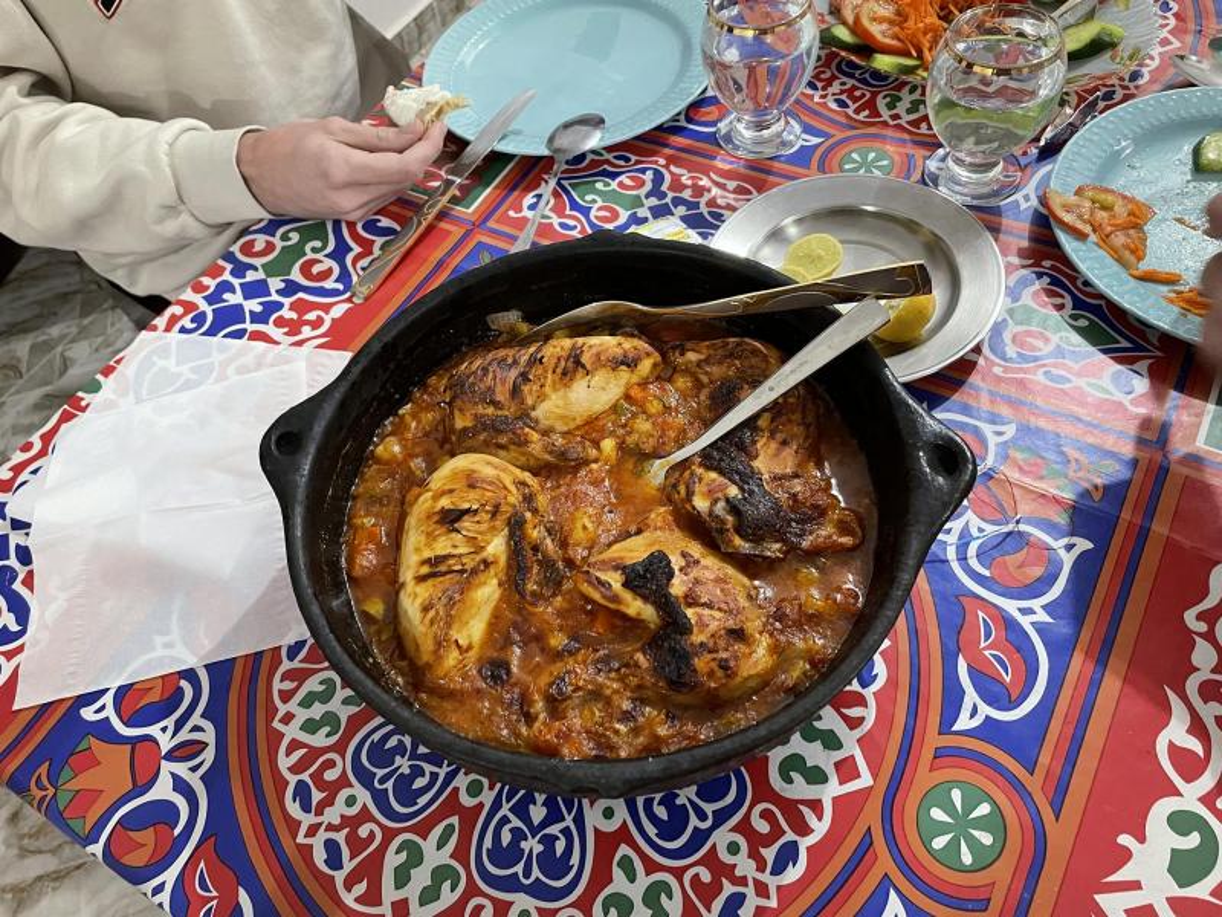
Query: Grasp planning: width of the charred chicken breast at (758, 462)?
Result: Approximately 8.4 cm.
Query: Report the depth value at the metal spoon at (785, 378).
Result: Approximately 53.5 cm.
Query: Is the breadth of the white paper napkin at (162, 517) smaller than 10 cm? Return a boolean.
Result: False
Query: From where this photo was taken, how far away is the white paper napkin at (162, 517)?
Result: Approximately 64.4 cm.
